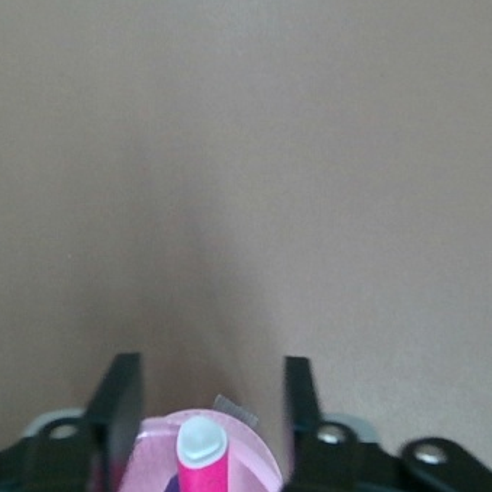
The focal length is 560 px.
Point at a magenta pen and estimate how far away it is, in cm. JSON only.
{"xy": [201, 436], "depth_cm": 15.9}
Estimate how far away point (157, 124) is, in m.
0.32
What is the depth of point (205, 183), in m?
0.30
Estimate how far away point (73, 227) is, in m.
0.30
